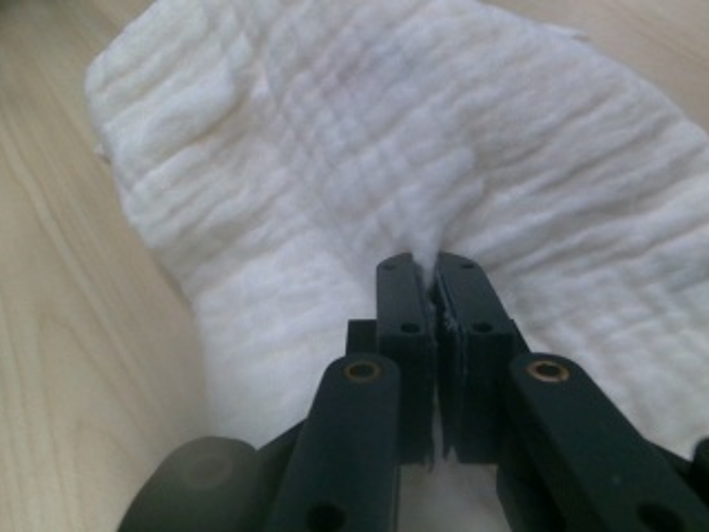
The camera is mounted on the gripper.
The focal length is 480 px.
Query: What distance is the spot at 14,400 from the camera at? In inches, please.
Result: Maybe 5.4 inches.
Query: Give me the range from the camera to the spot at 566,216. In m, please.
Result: Depth: 0.096 metres.
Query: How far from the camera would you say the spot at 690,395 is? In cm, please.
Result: 7.7 centimetres, roughly.
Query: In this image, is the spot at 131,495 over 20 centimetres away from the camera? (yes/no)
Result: no
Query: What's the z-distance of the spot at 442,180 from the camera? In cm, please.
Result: It's roughly 10.9 centimetres from the lens.
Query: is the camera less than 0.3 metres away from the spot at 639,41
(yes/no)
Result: yes
